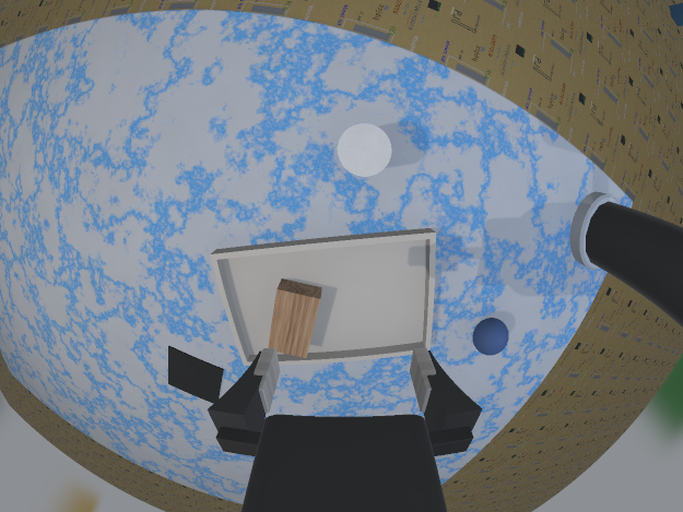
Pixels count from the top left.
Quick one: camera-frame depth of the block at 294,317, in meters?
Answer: 0.240 meters
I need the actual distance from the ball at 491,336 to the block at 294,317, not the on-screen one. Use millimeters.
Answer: 189 millimeters
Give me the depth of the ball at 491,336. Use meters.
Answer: 0.242 meters
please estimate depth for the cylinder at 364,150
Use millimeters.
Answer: 166 millimeters
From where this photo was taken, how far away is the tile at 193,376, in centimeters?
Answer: 29.7 centimeters
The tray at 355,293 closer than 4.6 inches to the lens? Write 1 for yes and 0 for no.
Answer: 0
